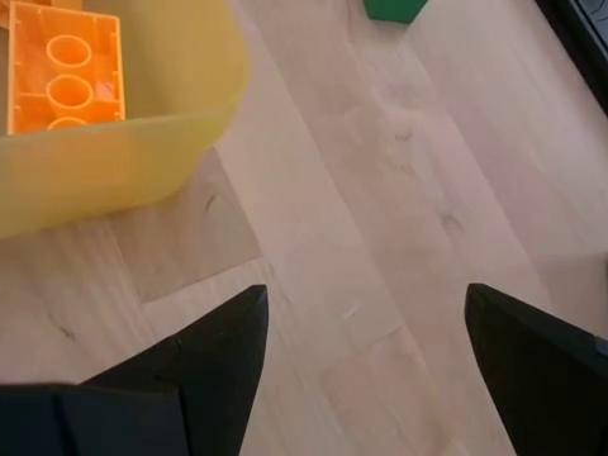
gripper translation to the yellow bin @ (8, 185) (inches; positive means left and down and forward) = [3.3, -1.3, -0.2]
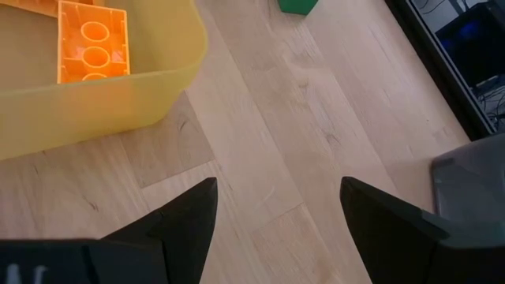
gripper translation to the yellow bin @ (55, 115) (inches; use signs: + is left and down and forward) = [3.3, -1.3, -0.2]
